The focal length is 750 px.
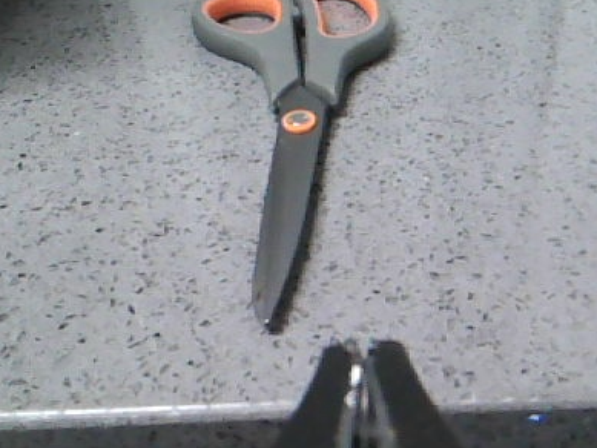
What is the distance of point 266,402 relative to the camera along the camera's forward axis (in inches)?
6.53

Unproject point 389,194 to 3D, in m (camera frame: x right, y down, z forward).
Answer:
(0.027, -0.009, 0.219)

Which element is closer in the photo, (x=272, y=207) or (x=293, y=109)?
(x=272, y=207)

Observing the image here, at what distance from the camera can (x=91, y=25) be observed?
1.056 ft

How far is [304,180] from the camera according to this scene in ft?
0.713

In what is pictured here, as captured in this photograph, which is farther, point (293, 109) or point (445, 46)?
point (445, 46)

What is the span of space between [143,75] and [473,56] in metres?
0.125

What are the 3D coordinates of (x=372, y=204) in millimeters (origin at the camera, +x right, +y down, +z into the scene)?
(21, -6, 216)

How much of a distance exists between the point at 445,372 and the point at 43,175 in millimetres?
140

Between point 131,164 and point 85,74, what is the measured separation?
2.67 inches

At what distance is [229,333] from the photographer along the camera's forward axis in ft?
0.597

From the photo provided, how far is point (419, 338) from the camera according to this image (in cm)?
17.6

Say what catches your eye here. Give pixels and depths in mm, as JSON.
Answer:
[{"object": "scissors", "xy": [298, 102], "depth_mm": 247}]

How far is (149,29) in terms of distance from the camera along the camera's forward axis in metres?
0.316

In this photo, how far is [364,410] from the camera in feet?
0.308

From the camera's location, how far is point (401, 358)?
0.351 ft

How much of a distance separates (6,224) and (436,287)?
0.401 feet

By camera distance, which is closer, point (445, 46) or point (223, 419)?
point (223, 419)
